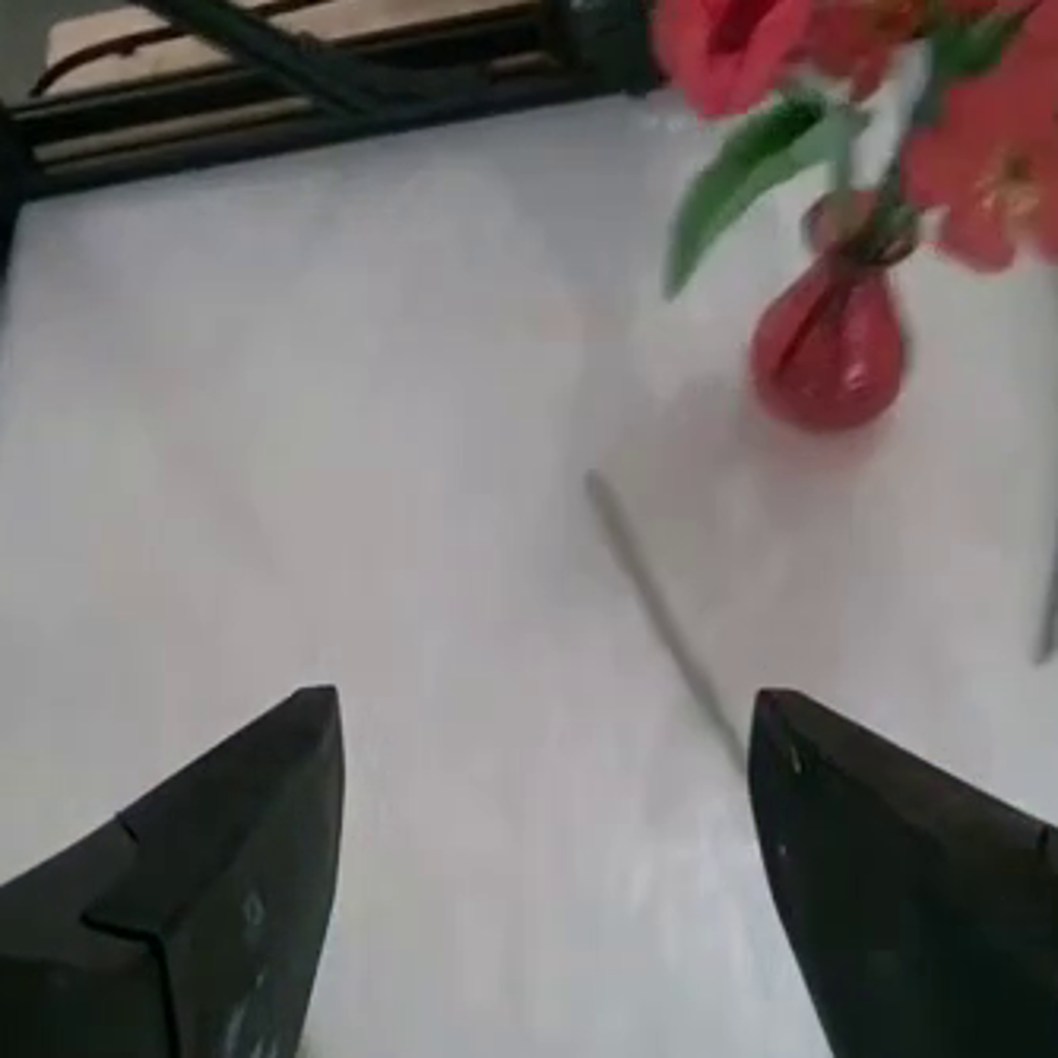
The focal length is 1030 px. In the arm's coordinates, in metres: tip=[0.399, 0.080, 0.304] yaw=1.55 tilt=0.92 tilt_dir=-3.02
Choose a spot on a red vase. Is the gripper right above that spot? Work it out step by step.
Red vase: pixel (828, 365)
Where the gripper would land: (641, 1048)
Error right in the image ≈ 0.102 m
Error up in the image ≈ 0.258 m
Image right, in the arm's axes = (cos(yaw), sin(yaw)) = (cos(1.55), sin(1.55)) = (0.021, 1.000)
Image up, in the arm's axes = (-sin(yaw), cos(yaw)) = (-1.000, 0.021)
Move = error right × image right + error up × image up = 0.102 × (0.021, 1.000) + 0.258 × (-1.000, 0.021) = (-0.256, 0.107) m
Target = tip + move = (0.399, 0.080) + (-0.256, 0.107) = (0.143, 0.187) m
Distance to move = √((-0.256)² + 0.107²) = 0.277 m
Lined up (within 0.02 m)? 0.277 ≥ 0.02, so no
